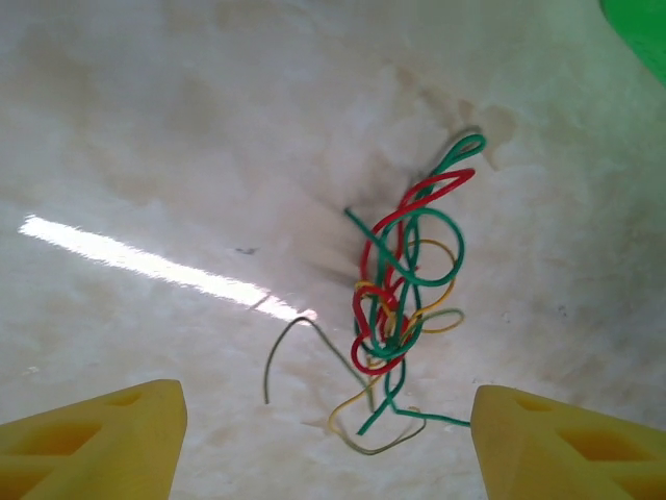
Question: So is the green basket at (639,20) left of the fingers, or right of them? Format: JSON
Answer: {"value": "right"}

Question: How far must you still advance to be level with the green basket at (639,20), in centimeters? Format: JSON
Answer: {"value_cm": 13.1}

